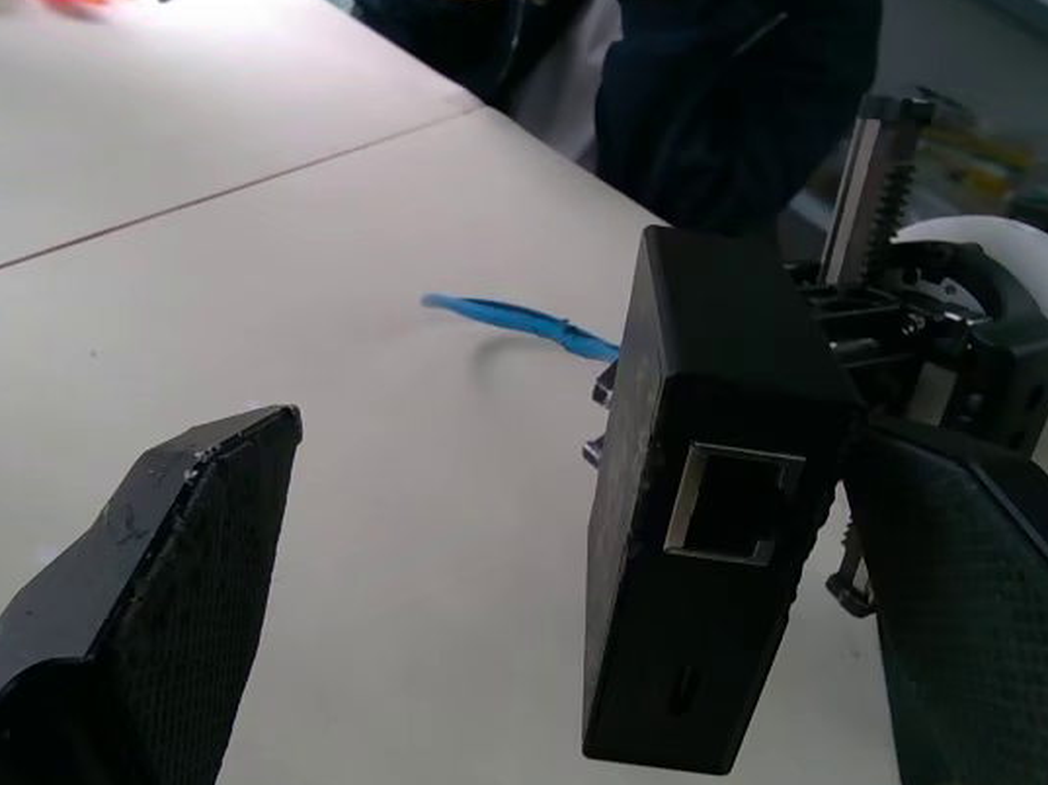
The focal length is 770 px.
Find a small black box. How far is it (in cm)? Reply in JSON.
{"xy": [734, 409], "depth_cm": 8.3}
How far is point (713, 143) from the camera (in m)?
0.794
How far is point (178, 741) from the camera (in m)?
0.067
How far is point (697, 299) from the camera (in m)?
0.096
